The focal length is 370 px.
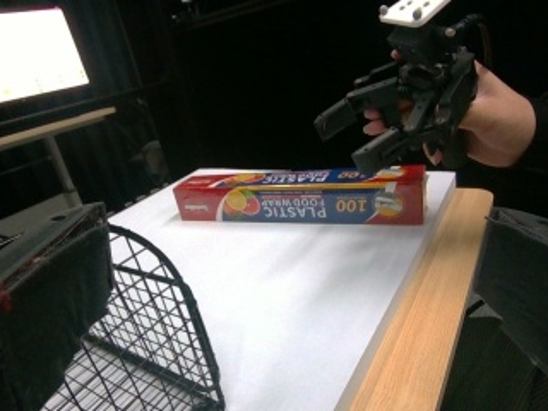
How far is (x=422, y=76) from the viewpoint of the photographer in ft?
1.044

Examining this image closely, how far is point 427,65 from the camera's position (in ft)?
1.024

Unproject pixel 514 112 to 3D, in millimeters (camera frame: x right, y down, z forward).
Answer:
(207, -80, 326)

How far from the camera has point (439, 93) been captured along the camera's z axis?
0.994ft

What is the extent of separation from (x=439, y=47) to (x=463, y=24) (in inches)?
0.85

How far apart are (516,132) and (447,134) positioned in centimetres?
9.7

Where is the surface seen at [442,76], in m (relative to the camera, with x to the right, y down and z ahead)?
(0.135, -0.104, 0.303)

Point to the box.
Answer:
[307,199]

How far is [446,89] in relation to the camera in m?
0.298

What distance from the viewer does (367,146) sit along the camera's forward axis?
0.296m

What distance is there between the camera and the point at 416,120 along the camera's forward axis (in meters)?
0.292

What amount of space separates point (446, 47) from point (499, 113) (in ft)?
0.246

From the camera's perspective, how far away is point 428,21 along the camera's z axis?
300 mm

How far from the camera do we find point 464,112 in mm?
305
